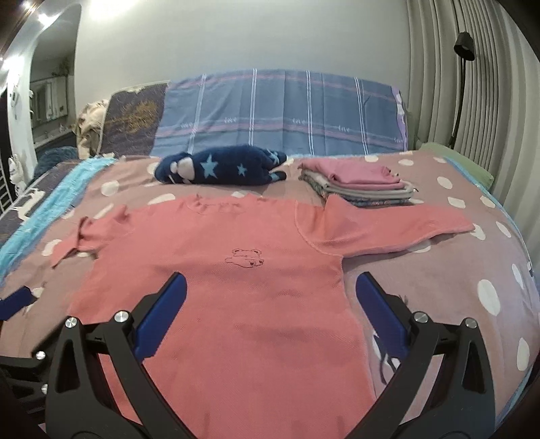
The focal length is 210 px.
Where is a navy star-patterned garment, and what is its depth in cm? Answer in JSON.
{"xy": [242, 165], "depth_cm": 45.0}
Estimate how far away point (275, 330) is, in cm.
19.2
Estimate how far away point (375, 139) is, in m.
1.019
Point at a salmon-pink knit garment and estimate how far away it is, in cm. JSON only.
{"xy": [263, 354], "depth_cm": 17.0}
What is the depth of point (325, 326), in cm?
19.3
